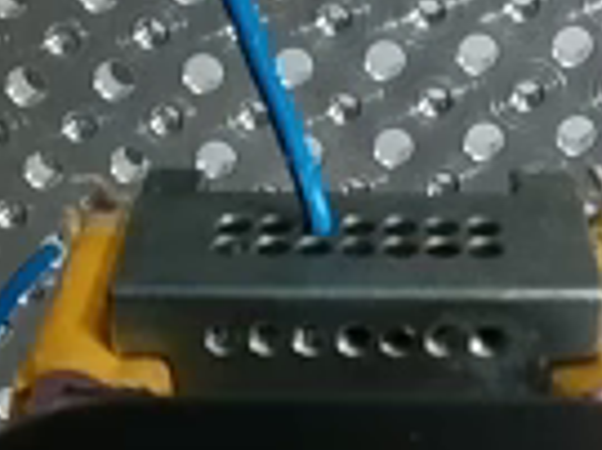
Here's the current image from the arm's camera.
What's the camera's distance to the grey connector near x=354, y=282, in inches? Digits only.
4.6
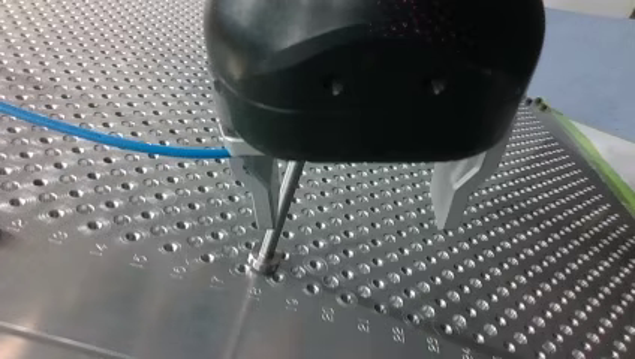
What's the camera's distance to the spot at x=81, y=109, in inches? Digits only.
12.9
